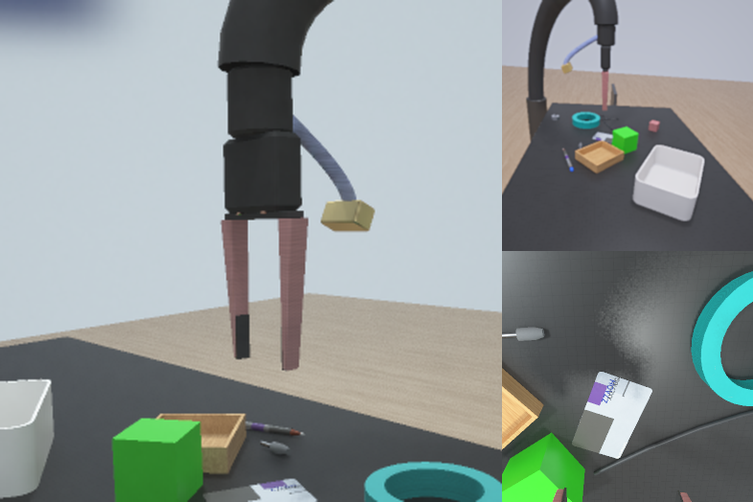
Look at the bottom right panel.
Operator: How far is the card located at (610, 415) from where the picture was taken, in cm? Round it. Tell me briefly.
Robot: In camera coordinates, the card located at (610, 415) has a depth of 25 cm.
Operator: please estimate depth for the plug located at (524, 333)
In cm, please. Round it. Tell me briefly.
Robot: From the viewpoint of this photo, the plug located at (524, 333) is 20 cm away.
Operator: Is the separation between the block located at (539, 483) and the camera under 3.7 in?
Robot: No
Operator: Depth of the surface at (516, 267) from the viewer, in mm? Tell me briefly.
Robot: In camera coordinates, the surface at (516, 267) has a depth of 198 mm.
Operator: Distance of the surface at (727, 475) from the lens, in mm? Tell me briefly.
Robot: The distance between the lens and the surface at (727, 475) is 287 mm.
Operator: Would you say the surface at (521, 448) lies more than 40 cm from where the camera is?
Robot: No
